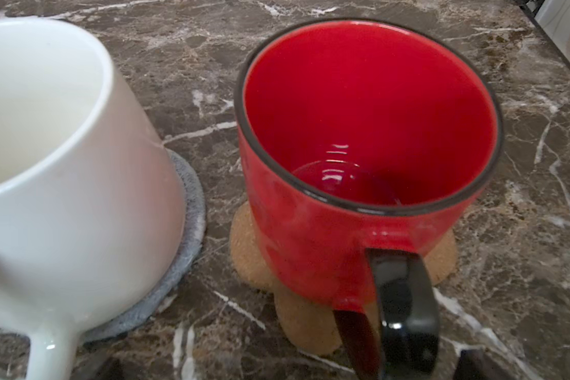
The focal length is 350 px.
EE-frame delta to the red mug at pixel x=363, y=167 - 1.6 inches right, 0.3 inches up, 4.1 inches forward
jaw tips to the paw-shaped coaster at pixel x=305, y=317 forward along the tool axis - 2.0 inches
hand lateral shift for the paw-shaped coaster at pixel x=305, y=317 - 0.3 inches right
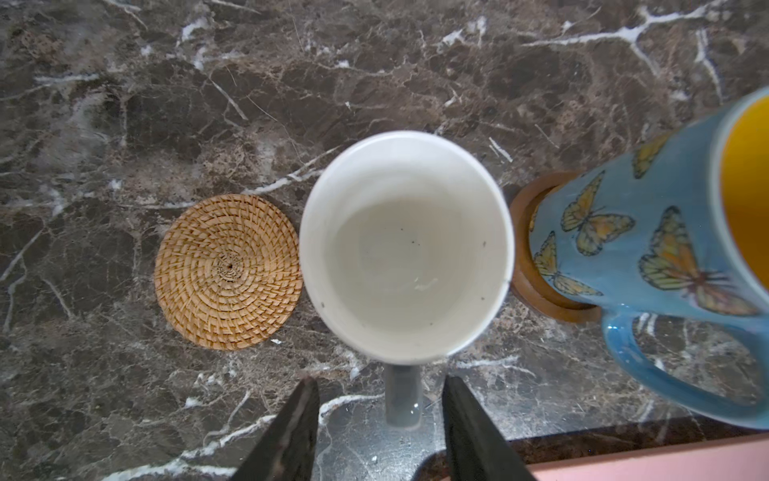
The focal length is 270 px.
jaw tips to the bare tan rattan coaster at pixel x=227, y=271 forward along the tool axis - 4.3 inches
hand lateral shift for the bare tan rattan coaster at pixel x=227, y=271 - 4.4 inches left
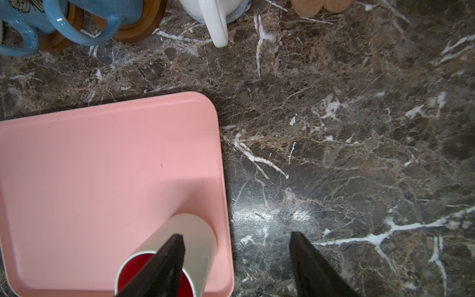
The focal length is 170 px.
jaw tips to the grey-blue coaster at pixel x=237, y=12 forward along the tool axis - 7.5 inches
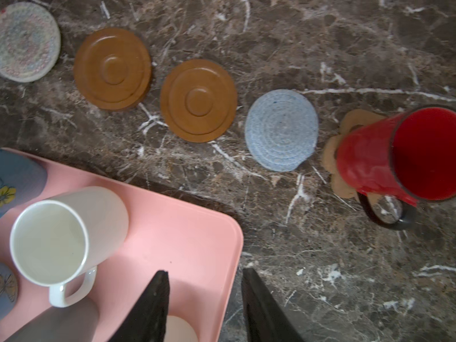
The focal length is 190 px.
jaw tips to the all-red cup at pixel x=406, y=154 forward along the tool axis - 6.4 inches
